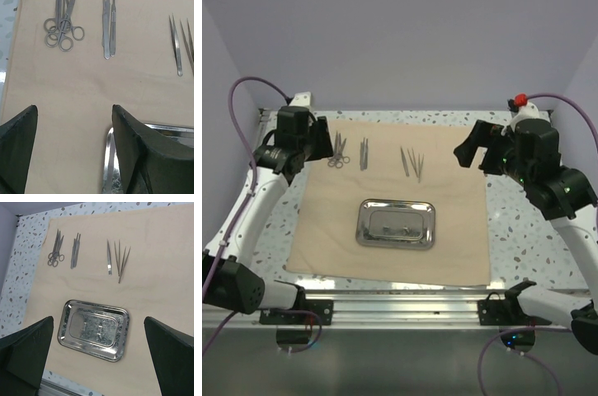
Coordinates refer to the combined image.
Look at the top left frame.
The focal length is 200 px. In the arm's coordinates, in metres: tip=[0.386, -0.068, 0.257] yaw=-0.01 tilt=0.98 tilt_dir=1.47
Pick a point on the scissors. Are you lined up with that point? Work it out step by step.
Scissors: pixel (62, 25)
Going straight down, the gripper lands at: (64, 103)
Gap right in the picture: about -0.007 m
Gap up in the picture: about 0.153 m
Picture right, in the arm's axes = (cos(yaw), sin(yaw)) = (cos(-0.01), sin(-0.01)) = (1.000, -0.010)
Picture up, in the arm's axes = (-sin(yaw), cos(yaw)) = (0.010, 1.000)
Move = gap right * picture right + gap up * picture up = -0.007 * (1.000, -0.010) + 0.153 * (0.010, 1.000) = (-0.005, 0.153) m
Target = tip + move = (0.386, -0.068) + (-0.005, 0.153) = (0.381, 0.085) m
Length of the move = sqrt((-0.005)^2 + 0.153^2) = 0.153 m
Lined up (within 0.02 m)? 0.153 >= 0.02, so no
